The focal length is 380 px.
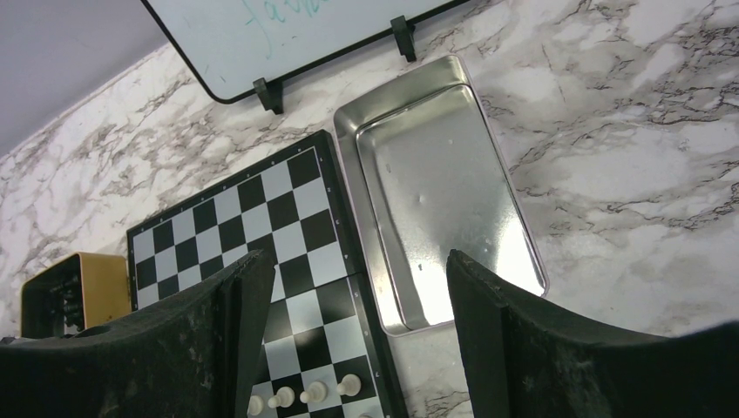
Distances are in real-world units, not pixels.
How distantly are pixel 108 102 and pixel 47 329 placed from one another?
316 mm

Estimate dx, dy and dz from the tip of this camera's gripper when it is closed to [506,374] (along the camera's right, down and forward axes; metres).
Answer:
(0.035, 0.017, -0.065)

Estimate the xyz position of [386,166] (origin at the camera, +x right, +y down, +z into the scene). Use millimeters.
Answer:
(13, -40, 340)

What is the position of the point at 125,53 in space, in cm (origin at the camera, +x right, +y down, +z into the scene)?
(-34.9, -22.4, 53.2)

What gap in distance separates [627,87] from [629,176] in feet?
0.223

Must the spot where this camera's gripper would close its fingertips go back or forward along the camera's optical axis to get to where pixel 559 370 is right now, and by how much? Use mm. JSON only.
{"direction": "back", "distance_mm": 89}

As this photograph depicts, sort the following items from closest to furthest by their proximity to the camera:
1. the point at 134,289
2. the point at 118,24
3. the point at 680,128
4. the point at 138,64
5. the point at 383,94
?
the point at 680,128, the point at 383,94, the point at 134,289, the point at 118,24, the point at 138,64

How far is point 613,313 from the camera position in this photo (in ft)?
0.828

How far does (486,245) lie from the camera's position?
0.292m

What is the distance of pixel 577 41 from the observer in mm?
297

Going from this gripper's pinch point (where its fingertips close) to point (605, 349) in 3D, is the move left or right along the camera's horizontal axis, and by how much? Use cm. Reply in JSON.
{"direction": "right", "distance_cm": 3.5}

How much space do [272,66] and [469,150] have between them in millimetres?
212

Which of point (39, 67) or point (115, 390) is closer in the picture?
point (115, 390)

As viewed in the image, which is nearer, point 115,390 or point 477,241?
point 115,390

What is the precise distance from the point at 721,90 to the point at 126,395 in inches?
13.97

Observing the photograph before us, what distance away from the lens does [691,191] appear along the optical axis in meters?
0.249

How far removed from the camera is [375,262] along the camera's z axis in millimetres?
324

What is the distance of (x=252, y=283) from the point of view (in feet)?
0.411

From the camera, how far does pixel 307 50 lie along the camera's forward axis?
361 mm

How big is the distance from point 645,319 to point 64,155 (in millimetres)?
732

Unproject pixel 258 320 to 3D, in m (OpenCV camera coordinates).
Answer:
(-0.039, 0.038, 0.131)

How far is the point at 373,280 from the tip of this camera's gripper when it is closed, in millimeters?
172

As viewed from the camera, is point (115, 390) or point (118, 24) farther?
point (118, 24)

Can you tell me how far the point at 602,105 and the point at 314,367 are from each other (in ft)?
1.002

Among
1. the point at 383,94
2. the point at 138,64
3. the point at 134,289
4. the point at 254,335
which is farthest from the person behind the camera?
the point at 138,64

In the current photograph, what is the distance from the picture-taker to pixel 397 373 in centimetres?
30.2

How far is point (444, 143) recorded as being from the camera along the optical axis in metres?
0.322
